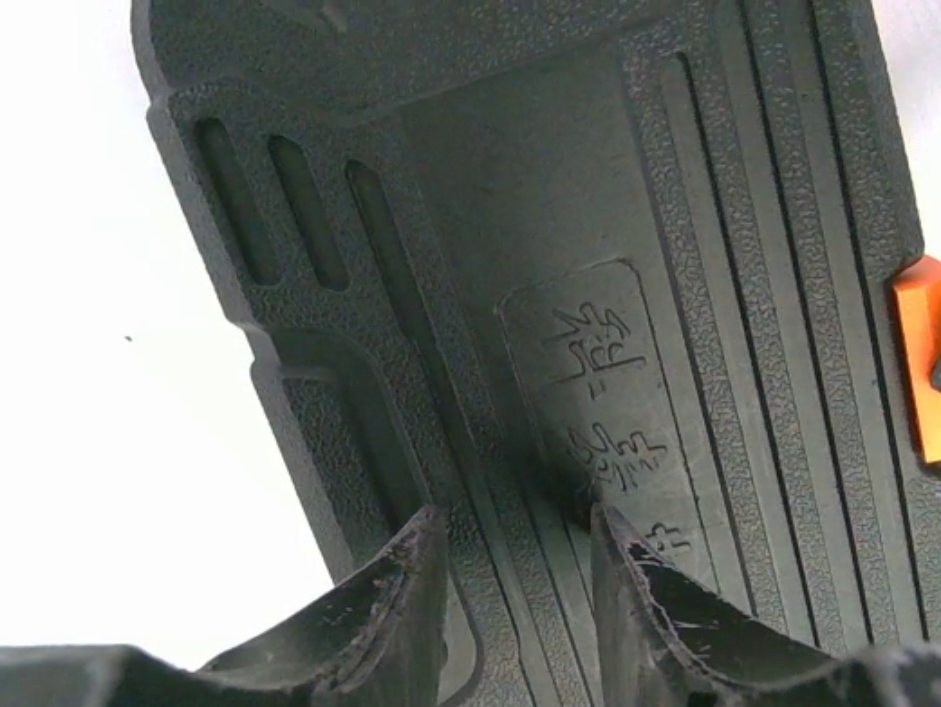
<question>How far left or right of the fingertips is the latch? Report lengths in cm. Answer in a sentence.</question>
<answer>With respect to the gripper tips, the lateral displacement of the latch is 8 centimetres right.</answer>
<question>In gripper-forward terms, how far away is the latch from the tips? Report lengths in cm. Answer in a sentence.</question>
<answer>Projected onto the approach axis, the distance from the fingertips to the latch comes to 2 centimetres.</answer>
